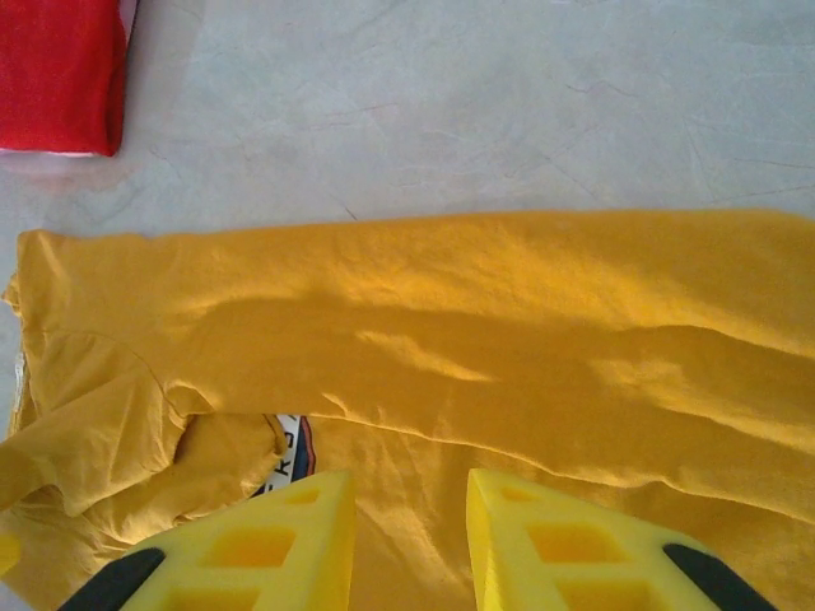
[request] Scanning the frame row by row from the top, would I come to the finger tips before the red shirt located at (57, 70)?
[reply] No.
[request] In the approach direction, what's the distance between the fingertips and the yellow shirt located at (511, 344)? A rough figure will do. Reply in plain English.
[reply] Approx. 4 inches.
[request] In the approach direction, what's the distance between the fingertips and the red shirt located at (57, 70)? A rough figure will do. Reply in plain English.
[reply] Approx. 13 inches.
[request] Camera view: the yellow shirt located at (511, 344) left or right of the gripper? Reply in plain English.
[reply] I'm going with right.
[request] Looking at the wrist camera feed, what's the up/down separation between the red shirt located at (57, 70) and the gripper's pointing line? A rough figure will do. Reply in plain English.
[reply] Approximately 3 inches up.
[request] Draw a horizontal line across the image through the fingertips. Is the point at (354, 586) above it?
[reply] No.
